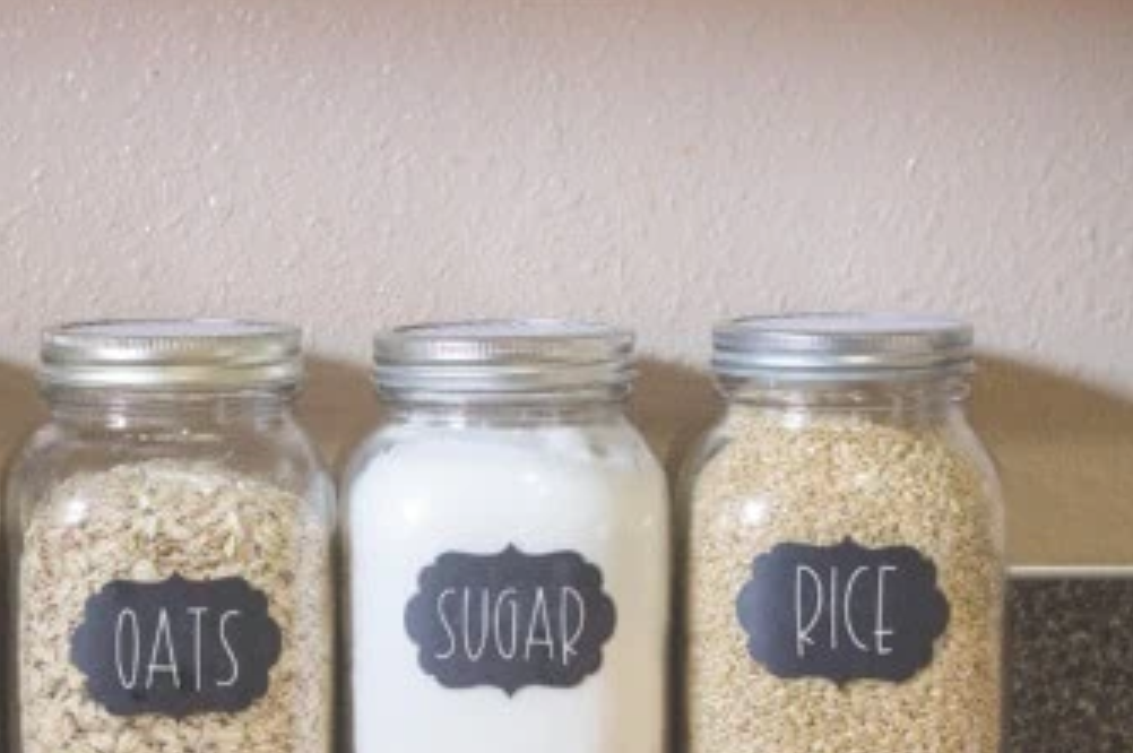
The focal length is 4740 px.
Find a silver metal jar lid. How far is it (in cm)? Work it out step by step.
Position in the image: (503, 357)
Edges: (374, 361), (629, 354)
Span in pixels = √((629 − 374)² + (361 − 354)²) = 255 px
Real span ≈ 8.5 cm
Distance = focal length × real span / span in pixels = 4740 × 8.5 / 255 = 158.0 cm
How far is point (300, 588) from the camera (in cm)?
157.9
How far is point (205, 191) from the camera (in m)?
1.677
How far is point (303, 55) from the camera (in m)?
1.673
